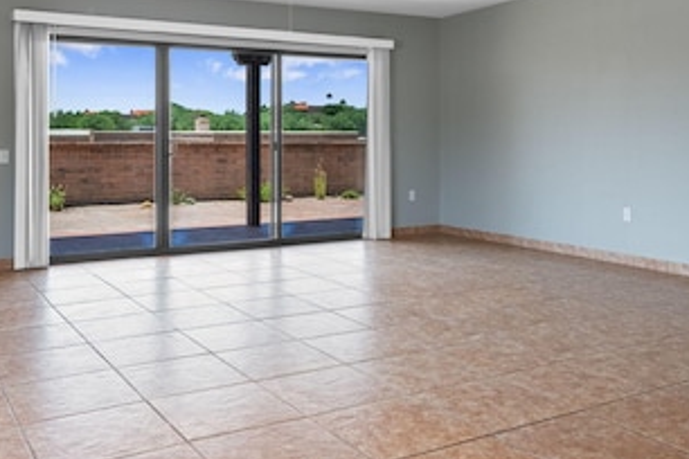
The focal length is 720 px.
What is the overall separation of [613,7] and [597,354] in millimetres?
3650

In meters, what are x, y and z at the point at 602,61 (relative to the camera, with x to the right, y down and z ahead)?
(2.30, -1.51, 6.40)

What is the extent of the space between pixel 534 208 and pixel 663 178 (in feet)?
4.69

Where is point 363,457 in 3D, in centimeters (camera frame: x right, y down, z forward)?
(6, 79, 265)

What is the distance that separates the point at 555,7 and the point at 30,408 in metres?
5.75

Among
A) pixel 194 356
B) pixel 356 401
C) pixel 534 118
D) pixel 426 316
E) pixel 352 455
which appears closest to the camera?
pixel 352 455

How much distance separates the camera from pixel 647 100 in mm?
6072

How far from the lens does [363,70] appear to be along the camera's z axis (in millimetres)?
7897

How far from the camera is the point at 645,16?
19.6ft

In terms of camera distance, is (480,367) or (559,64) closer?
(480,367)

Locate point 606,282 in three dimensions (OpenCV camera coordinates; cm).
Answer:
(199, 38, 567)

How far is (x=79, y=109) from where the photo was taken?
6875mm

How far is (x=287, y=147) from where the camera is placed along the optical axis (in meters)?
8.11

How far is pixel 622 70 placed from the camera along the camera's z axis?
624 centimetres

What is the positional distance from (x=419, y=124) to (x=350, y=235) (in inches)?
59.1

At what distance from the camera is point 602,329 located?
433 centimetres

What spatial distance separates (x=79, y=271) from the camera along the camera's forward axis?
6.03m

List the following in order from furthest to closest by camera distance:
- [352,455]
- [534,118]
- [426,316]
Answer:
[534,118] > [426,316] > [352,455]

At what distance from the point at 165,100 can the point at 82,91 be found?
89 centimetres

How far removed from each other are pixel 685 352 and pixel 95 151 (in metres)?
6.10

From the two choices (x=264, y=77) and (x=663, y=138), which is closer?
(x=663, y=138)

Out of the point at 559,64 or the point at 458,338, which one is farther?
the point at 559,64

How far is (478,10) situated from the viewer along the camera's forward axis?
7.60 metres
